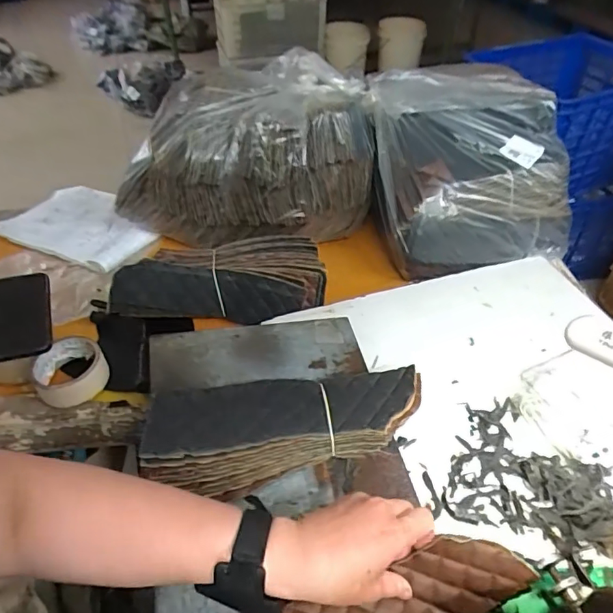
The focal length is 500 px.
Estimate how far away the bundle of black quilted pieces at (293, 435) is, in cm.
49.9
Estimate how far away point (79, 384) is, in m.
0.622
